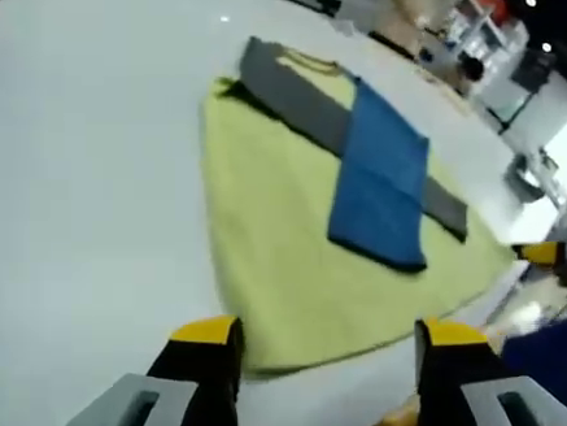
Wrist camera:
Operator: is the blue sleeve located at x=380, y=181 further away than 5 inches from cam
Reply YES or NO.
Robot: YES
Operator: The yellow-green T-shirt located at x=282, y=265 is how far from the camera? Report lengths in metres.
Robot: It's 0.164 metres away.
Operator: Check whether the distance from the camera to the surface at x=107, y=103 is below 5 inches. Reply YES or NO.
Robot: NO
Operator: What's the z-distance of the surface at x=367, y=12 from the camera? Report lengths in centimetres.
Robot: It's about 185.6 centimetres away.
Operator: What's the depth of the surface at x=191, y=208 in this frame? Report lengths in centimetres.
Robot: That's 16.5 centimetres.
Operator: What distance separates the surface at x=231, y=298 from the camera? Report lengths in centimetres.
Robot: Roughly 14.0 centimetres.
